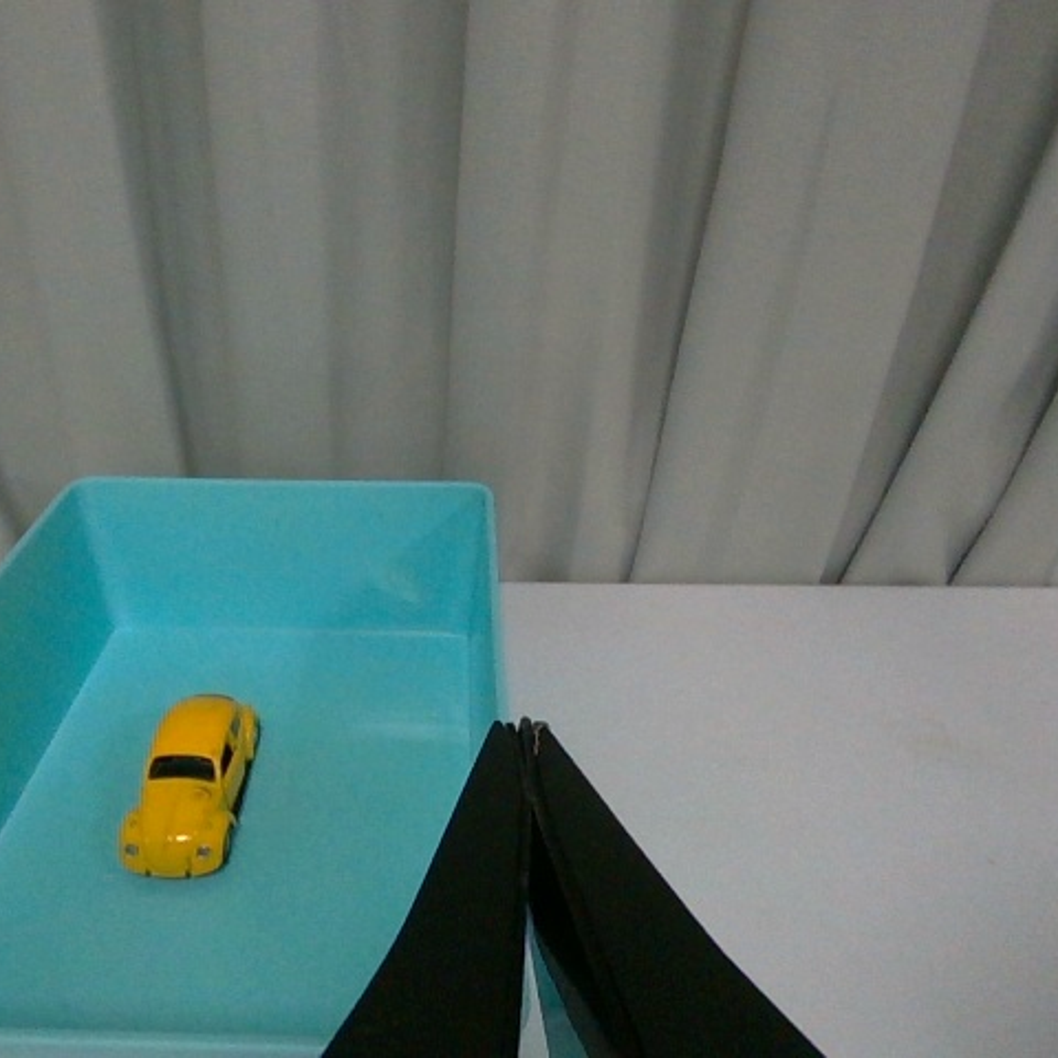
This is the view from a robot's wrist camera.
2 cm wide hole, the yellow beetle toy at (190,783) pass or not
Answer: No.
